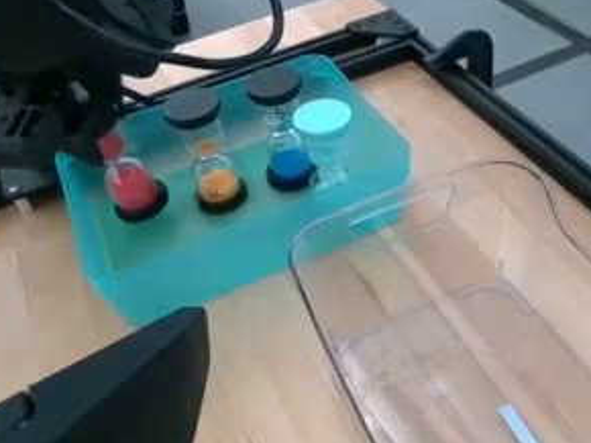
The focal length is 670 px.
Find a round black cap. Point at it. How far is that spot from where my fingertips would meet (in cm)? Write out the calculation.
Where the fingertips would meet: at (427, 335), depth ≈ 10.9 cm
Round black cap: at (194, 105), depth ≈ 51.8 cm
Ahead = object depth - fingertip depth = 51.8 - 10.9 = 40.9 cm
Right of the fingertips ≈ -14.2 cm
Down from the fingertips ≈ -11.0 cm
Total distance = sqrt(ahead^2 + right^2 + down^2) = sqrt(40.9^2 + (-14.2)^2 + (-11.0)^2) = 44.7 cm
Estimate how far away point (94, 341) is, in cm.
48.9
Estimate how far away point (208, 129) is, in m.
0.52
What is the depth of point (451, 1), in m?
2.61
